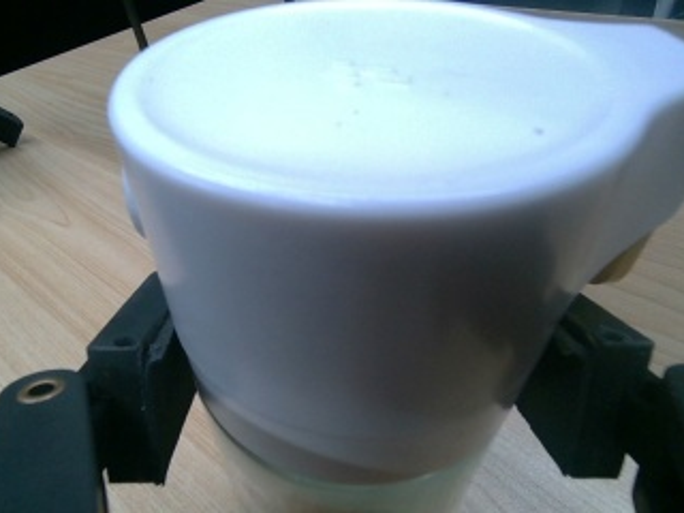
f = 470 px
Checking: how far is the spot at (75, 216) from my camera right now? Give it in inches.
10.5 inches.
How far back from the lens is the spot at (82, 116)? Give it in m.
0.374 meters.
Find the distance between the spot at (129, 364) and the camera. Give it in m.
0.065 meters.
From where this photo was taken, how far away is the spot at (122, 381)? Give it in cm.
6.5 centimeters.
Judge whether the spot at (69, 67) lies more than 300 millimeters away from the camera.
Yes.
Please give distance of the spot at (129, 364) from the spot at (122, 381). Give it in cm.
0.3 centimeters.
